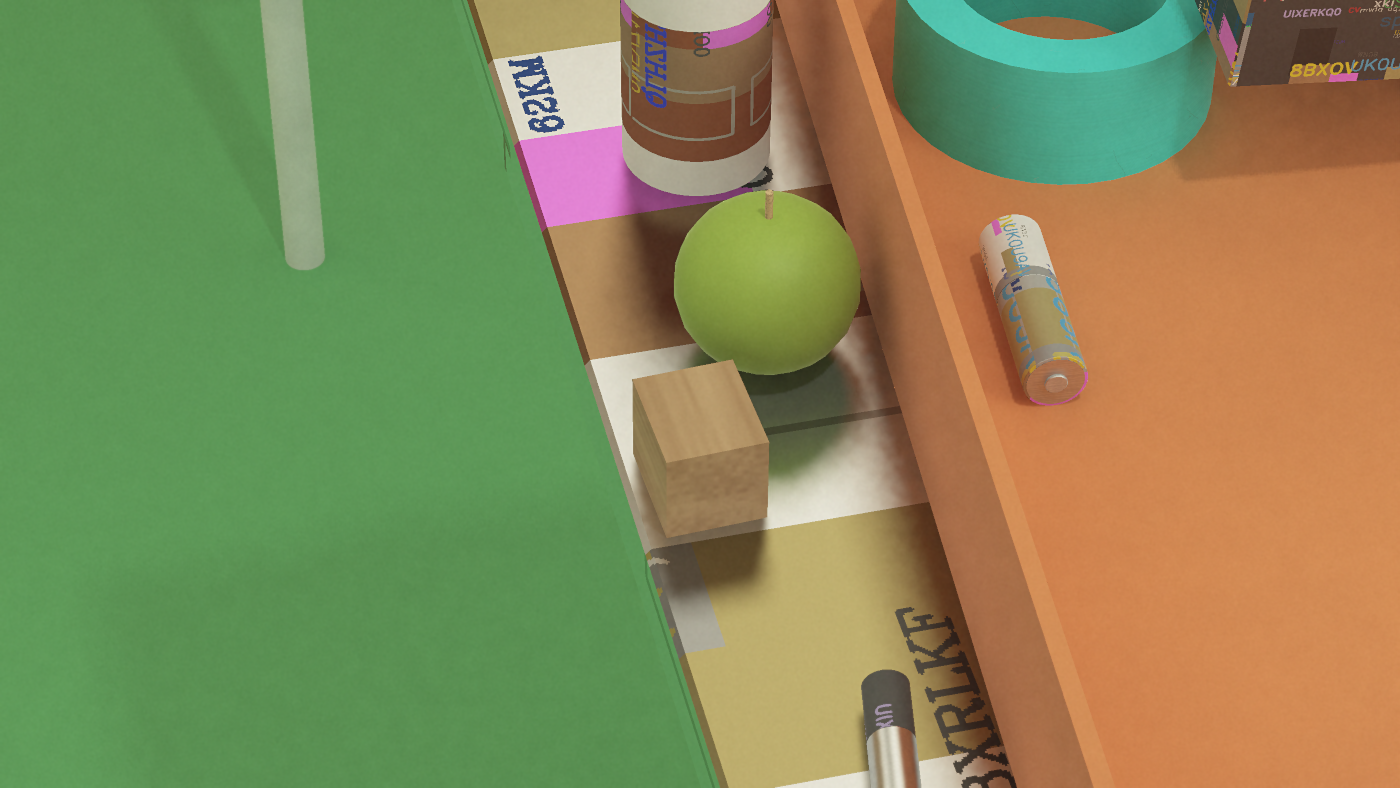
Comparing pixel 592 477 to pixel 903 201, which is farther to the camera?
pixel 592 477

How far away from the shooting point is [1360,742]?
1.047 m

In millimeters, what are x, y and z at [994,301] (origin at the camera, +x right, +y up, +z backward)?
(96, 30, -1186)

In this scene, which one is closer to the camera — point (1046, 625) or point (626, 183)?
point (1046, 625)

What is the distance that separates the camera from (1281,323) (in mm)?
1179

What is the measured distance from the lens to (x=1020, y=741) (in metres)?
1.026

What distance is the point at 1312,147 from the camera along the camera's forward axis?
1.244 m

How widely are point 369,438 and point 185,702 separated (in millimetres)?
259

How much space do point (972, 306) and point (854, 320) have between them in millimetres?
39

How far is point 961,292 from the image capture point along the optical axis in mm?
1189

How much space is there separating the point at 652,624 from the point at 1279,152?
291 millimetres

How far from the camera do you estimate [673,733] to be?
2.254 meters

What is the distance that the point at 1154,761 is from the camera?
41.00 inches

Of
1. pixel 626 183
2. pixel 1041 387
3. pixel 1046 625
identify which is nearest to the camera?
pixel 1046 625

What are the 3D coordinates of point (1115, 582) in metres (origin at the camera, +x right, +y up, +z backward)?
(0.125, -0.057, -1.093)

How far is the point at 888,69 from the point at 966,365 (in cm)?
24.2

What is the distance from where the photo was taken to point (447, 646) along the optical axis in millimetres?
2307
